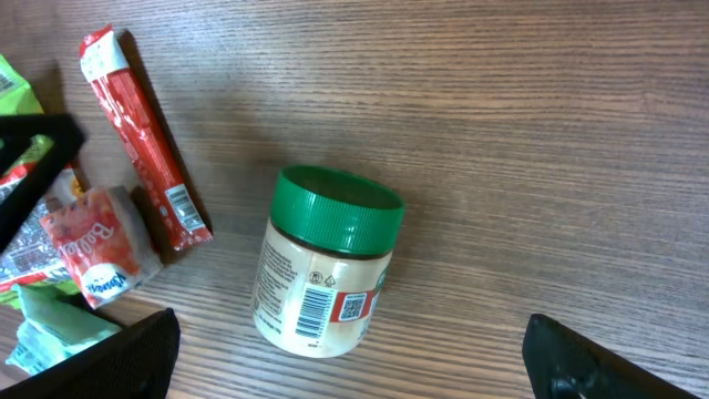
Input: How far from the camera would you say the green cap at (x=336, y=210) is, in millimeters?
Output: 154 mm
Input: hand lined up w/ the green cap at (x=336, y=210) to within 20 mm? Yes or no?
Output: Yes
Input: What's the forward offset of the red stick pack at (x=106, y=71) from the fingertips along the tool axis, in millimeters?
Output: 171 mm
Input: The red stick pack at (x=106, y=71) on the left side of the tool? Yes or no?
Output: Yes
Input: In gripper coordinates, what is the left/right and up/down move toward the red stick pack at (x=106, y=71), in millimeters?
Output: 160 mm to the left and 50 mm up
